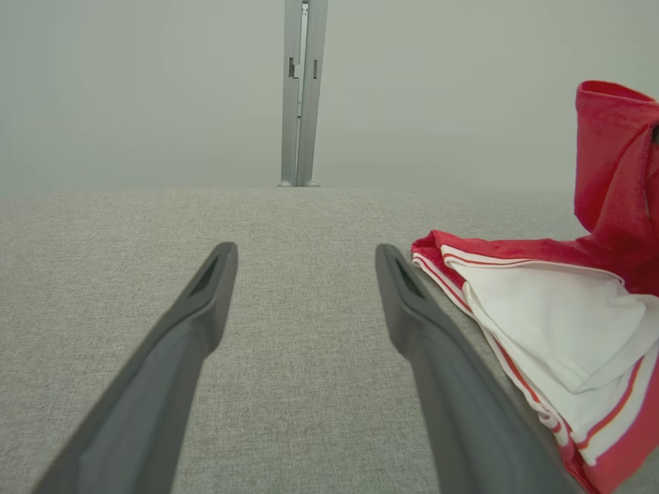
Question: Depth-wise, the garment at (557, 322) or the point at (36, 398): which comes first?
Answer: point at (36, 398)

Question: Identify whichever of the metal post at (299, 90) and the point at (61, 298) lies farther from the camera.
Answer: metal post at (299, 90)

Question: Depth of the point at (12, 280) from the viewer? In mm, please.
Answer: 250

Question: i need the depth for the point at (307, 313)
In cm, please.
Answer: 25.7

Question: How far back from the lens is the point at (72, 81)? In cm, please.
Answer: 57.1

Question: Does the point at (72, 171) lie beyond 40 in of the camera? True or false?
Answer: False.

